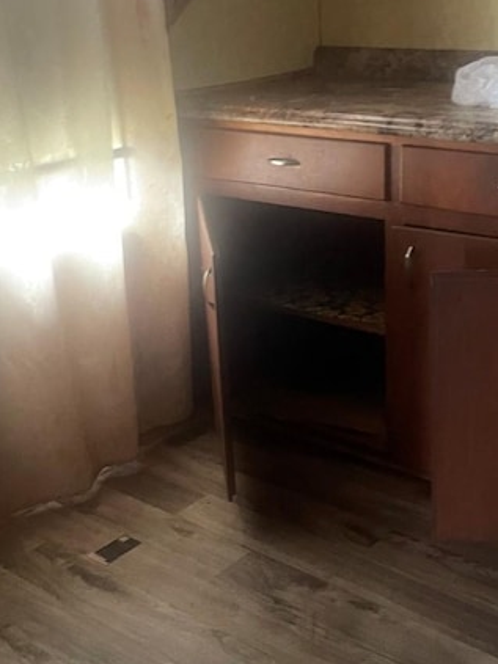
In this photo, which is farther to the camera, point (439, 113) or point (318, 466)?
point (318, 466)

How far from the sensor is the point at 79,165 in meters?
2.37

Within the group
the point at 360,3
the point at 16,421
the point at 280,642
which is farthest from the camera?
the point at 360,3

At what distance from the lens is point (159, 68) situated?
8.14 ft

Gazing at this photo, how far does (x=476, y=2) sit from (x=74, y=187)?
1.17 meters

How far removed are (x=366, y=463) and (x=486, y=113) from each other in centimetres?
92

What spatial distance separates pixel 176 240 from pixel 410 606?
108 cm

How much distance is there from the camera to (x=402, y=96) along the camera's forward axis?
2.53m

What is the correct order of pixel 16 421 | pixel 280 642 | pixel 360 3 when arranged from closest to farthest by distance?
pixel 280 642 → pixel 16 421 → pixel 360 3

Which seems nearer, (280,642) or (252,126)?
(280,642)

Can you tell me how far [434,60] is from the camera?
2.79 metres

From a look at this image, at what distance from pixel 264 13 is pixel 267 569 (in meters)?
1.54

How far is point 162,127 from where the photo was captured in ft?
8.27

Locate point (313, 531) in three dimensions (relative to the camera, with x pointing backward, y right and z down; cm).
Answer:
(-237, 15, 45)

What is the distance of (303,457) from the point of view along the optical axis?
8.87ft

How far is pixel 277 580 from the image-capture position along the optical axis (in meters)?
2.20

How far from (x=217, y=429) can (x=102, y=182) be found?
0.73m

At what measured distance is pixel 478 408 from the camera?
2.14 meters

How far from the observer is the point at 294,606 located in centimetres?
211

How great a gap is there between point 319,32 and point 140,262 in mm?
947

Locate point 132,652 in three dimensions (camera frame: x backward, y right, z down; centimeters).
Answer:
(-202, -22, 61)

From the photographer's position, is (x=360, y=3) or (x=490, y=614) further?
(x=360, y=3)

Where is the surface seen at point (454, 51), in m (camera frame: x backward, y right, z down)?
(-2.76, 0.55, -0.75)
